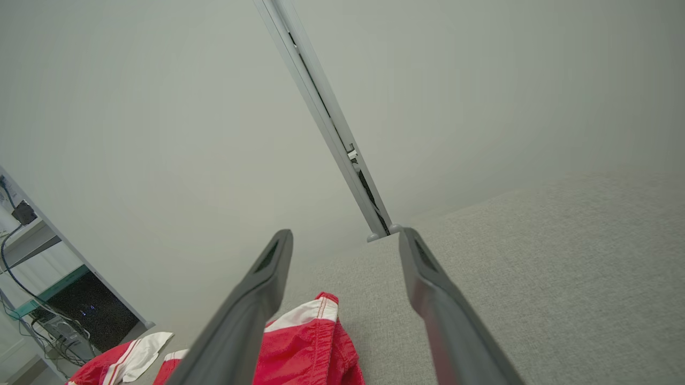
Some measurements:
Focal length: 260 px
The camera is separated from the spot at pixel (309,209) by 735 millimetres.
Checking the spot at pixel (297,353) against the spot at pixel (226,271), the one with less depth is the spot at pixel (297,353).
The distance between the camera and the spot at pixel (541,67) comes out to 559 millimetres.
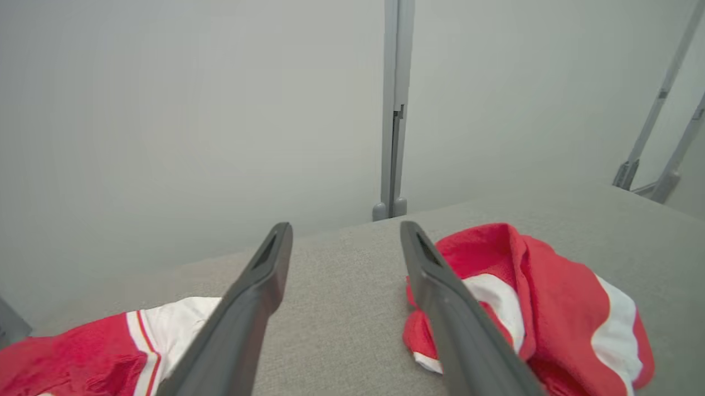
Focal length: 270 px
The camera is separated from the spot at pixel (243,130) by 551 millimetres.
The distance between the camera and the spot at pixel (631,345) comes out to 217 millimetres.
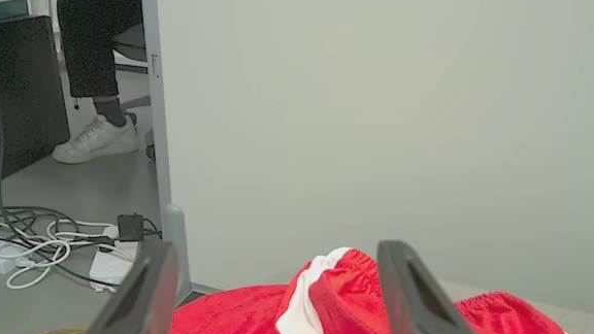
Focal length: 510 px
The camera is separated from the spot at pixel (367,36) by 656 millimetres.
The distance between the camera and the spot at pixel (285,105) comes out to 732 millimetres.
